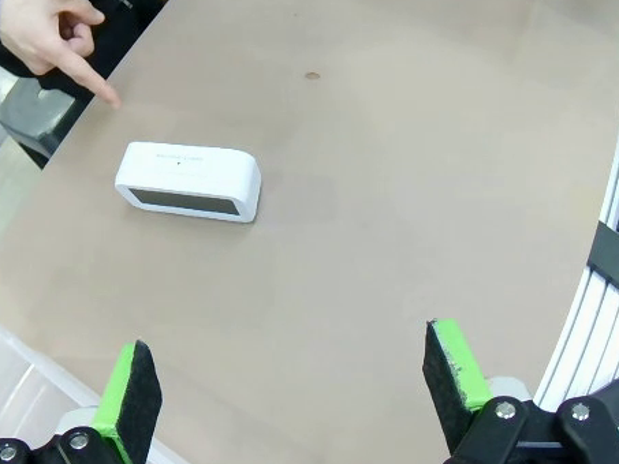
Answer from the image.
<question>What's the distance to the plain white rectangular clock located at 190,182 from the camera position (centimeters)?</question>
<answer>~44.0 centimeters</answer>
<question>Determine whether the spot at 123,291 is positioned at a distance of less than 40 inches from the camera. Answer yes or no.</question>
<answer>Yes</answer>
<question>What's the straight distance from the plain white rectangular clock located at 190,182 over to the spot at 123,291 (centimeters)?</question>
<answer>~14.4 centimeters</answer>
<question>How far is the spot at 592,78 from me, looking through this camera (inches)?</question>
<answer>~20.4 inches</answer>
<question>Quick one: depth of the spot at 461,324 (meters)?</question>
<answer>~0.453 meters</answer>
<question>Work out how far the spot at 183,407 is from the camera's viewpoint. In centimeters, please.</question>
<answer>~44.7 centimeters</answer>
